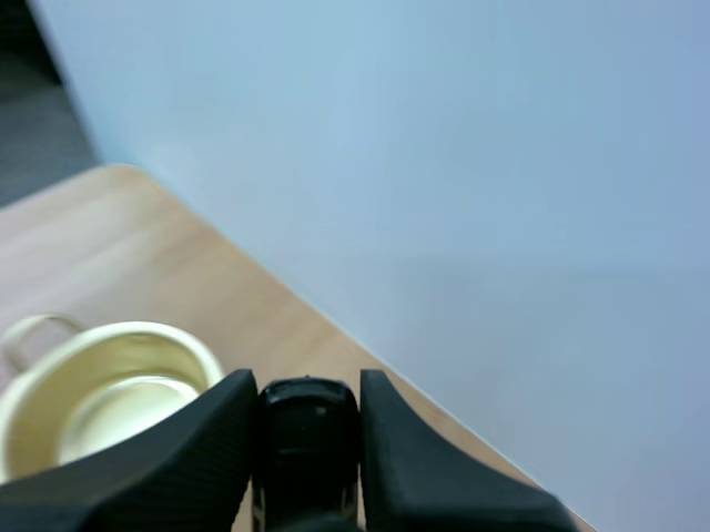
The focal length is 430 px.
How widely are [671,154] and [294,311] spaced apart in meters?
0.38

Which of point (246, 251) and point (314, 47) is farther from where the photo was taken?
point (246, 251)

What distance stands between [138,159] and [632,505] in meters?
0.68

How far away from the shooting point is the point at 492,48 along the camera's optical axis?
202mm

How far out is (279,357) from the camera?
45.3 centimetres

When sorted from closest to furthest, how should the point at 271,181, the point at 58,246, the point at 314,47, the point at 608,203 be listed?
1. the point at 608,203
2. the point at 314,47
3. the point at 271,181
4. the point at 58,246

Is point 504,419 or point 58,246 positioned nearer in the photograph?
point 504,419

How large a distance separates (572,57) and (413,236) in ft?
0.52

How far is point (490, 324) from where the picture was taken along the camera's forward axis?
317mm

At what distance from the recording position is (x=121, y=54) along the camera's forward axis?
45.4 cm

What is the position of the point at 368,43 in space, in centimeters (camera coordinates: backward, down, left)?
(-24.2, -12.9, -0.6)

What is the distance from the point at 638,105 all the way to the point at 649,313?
0.365 ft

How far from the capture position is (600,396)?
0.28 meters

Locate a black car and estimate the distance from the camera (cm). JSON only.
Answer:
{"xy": [307, 427], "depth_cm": 10.1}

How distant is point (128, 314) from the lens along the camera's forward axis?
466 millimetres

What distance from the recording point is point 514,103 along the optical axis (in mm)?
211

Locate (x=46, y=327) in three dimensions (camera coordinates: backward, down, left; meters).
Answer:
(-0.448, 0.060, 0.328)

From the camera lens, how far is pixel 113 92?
0.53m
